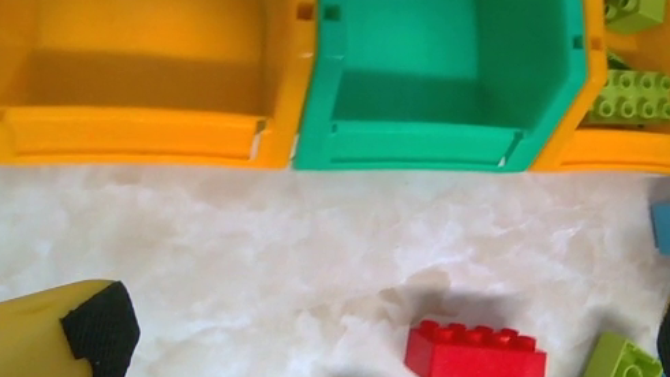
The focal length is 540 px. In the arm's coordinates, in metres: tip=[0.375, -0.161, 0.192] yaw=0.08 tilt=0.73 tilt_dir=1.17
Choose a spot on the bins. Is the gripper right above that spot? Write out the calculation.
Bins: at (427, 145)
Going straight down, the gripper lands at: (253, 246)
Error right in the image ≈ 0.072 m
Error up in the image ≈ 0.048 m
Image right, in the arm's axes = (cos(yaw), sin(yaw)) = (cos(0.08), sin(0.08)) = (0.997, 0.080)
Image up, in the arm's axes = (-sin(yaw), cos(yaw)) = (-0.080, 0.997)
Move = error right · image right + error up · image up = 0.072 · (0.997, 0.080) + 0.048 · (-0.080, 0.997) = (0.068, 0.054) m
Target = tip + move = (0.375, -0.161) + (0.068, 0.054) = (0.443, -0.107) m
Distance to move = √(0.068² + 0.054²) = 0.087 m
Lined up (within 0.02 m)? 0.087 ≥ 0.02, so no
